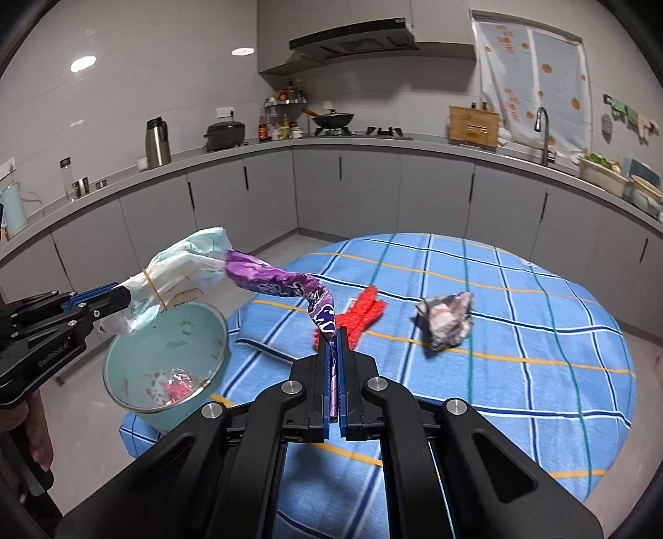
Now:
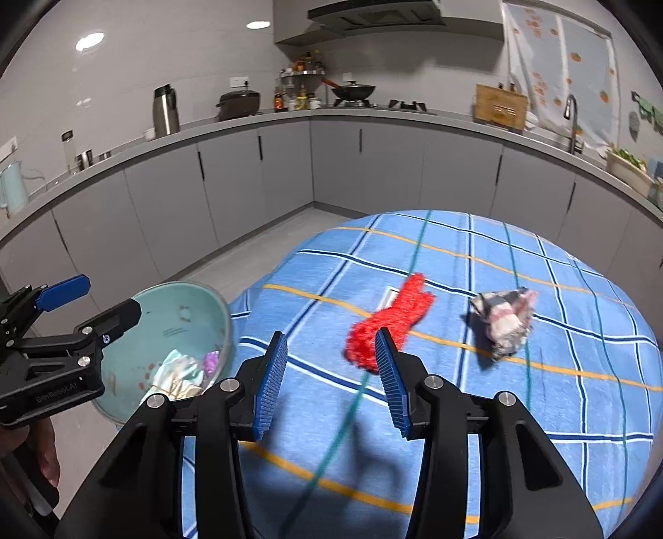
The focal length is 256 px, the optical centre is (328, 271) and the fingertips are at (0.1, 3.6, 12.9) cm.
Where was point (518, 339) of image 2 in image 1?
[455, 331]
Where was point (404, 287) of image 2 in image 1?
[360, 297]
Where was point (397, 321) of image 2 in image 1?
[353, 322]
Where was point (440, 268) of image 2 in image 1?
[396, 282]
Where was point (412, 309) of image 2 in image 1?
[365, 313]
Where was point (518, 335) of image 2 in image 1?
[452, 328]
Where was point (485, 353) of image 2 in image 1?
[428, 345]
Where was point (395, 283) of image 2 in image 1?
[356, 295]
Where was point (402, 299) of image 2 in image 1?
[358, 306]
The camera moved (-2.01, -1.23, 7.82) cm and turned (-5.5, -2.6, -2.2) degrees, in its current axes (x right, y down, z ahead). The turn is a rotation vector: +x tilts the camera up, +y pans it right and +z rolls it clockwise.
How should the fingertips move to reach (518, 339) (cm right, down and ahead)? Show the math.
Same point in image 1: (455, 331)
Lens distortion: too large to triangulate
Depth ≈ 17.2 cm
Right of the camera ≈ 16.6 cm
Down from the camera ≈ 5.9 cm
Offset = (right, down, depth) − fingertips = (16.6, 5.9, 17.2) − (0.1, 3.6, 12.9) = (16.5, 2.3, 4.3) cm
Would the fingertips close on that exact spot? no
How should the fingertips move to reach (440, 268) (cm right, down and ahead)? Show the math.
Same point in image 1: (396, 282)
Lens distortion: too large to triangulate
Depth ≈ 31.1 cm
Right of the camera ≈ 14.6 cm
Down from the camera ≈ -0.4 cm
Offset = (right, down, depth) − fingertips = (14.6, -0.4, 31.1) − (0.1, 3.6, 12.9) = (14.5, -4.0, 18.2) cm
Would the fingertips close on that exact spot? no
